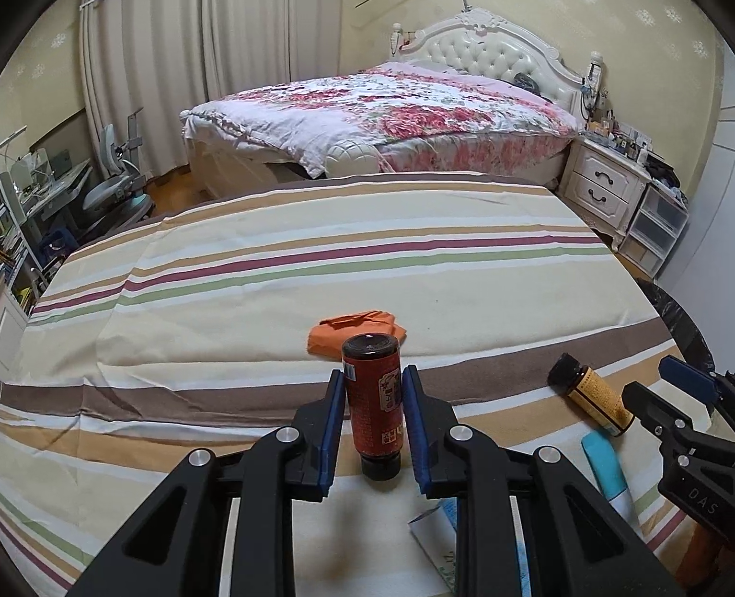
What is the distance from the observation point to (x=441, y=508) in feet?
0.356

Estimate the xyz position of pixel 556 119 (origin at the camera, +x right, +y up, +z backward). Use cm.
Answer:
(93.6, 90.8, -103.7)

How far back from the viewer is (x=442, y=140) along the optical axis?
0.603m

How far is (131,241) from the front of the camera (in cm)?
28.4

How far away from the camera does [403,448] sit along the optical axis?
0.141m

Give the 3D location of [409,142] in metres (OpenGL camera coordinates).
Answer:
(0.086, 0.325, -0.547)

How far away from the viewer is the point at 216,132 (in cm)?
84.9

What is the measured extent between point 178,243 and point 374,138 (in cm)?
41.2

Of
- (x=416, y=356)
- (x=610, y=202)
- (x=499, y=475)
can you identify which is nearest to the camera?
(x=499, y=475)

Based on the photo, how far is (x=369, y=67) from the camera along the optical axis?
93.27 inches

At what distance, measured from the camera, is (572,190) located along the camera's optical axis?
4.539 feet

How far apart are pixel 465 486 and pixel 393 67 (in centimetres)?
259.2

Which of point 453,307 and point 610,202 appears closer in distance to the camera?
point 453,307

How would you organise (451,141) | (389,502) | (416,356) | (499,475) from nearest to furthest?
(499,475) < (389,502) < (416,356) < (451,141)

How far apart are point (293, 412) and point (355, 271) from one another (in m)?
0.120

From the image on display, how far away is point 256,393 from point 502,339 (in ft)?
0.542

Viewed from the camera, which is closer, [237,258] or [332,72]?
[237,258]

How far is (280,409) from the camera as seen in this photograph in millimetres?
156

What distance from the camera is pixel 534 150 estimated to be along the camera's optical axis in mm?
953

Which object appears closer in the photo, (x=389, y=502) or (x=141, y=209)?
(x=389, y=502)

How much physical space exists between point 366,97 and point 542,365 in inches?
38.53

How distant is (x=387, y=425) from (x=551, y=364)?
0.438 feet

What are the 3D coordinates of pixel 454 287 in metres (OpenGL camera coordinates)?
(0.067, 0.009, -0.220)
